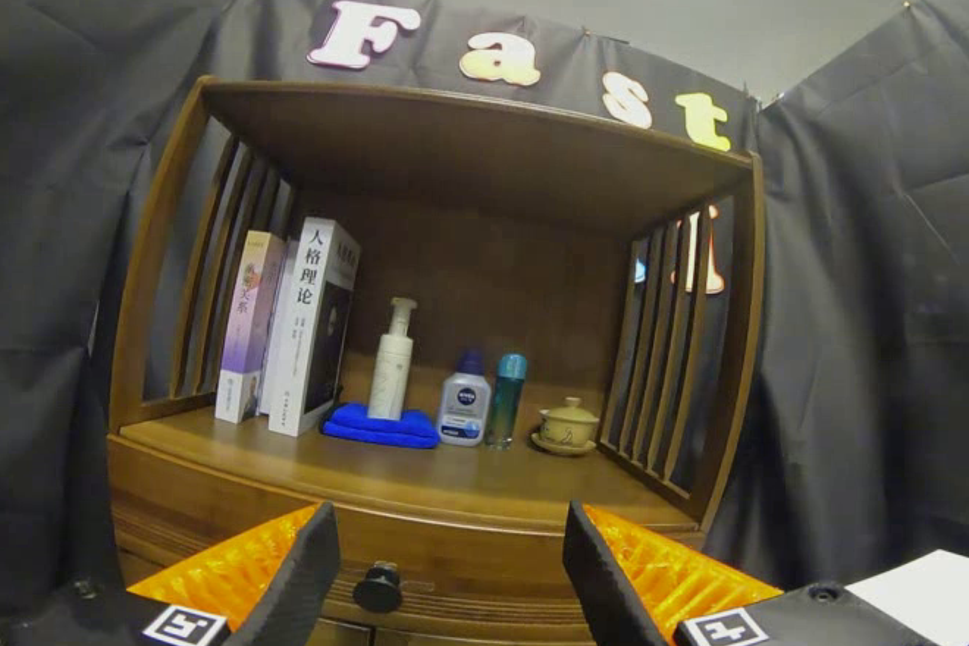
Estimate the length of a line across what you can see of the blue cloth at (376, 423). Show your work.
Actual span ≈ 12.7 cm
Opposite edges: (327, 418), (435, 431)
Span in pixels = √((435 - 327)² + (431 - 418)²) = 109 px
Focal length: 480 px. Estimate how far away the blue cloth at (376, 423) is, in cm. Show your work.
Distance from the camera = focal length · actual span / span in pixels = 480 · 12.7 / 109 = 55.9 cm
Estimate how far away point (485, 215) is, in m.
0.725
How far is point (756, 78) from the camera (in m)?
1.420
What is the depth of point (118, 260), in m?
0.804
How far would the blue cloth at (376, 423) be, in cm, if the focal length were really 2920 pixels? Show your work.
Distance from the camera = focal length · actual span / span in pixels = 2920 · 12.7 / 109 = 340.2 cm
